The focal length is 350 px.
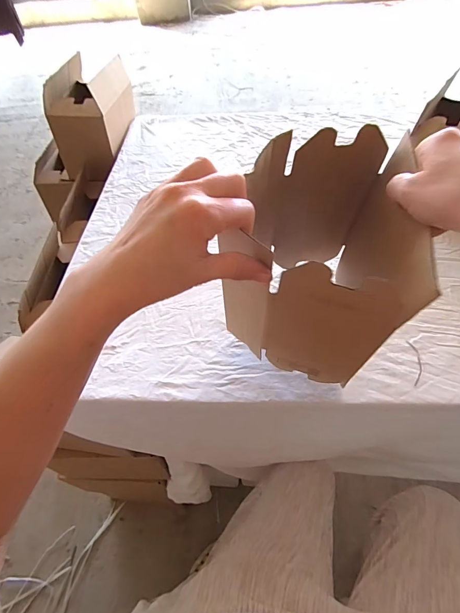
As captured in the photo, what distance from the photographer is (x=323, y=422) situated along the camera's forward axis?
664 millimetres

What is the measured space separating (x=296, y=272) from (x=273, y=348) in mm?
153

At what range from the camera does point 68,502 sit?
106.5 centimetres

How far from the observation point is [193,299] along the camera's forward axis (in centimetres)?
55.2

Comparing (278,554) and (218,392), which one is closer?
(218,392)

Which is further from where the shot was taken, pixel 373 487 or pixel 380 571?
pixel 373 487

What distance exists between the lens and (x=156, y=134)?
2.967 ft

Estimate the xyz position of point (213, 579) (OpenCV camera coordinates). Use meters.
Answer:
(-0.021, 0.368, 0.474)

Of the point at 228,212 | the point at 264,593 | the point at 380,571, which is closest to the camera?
the point at 228,212

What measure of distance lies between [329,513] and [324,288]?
512mm

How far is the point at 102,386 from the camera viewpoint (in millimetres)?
458

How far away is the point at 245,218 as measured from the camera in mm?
261

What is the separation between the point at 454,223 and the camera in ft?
0.783

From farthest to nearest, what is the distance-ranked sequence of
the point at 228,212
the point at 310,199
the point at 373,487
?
the point at 373,487 → the point at 310,199 → the point at 228,212

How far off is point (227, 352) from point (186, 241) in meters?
0.278

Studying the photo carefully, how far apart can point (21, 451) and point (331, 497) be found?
570 mm

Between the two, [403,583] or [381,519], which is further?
[381,519]

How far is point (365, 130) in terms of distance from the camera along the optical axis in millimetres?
336

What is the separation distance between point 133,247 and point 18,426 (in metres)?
0.143

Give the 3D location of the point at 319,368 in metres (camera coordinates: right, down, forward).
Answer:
(0.103, 0.071, 0.402)

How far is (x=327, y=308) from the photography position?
28.4cm

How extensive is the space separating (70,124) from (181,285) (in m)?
0.753

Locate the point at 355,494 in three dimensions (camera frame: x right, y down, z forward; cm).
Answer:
(35.9, 53.2, 99.4)
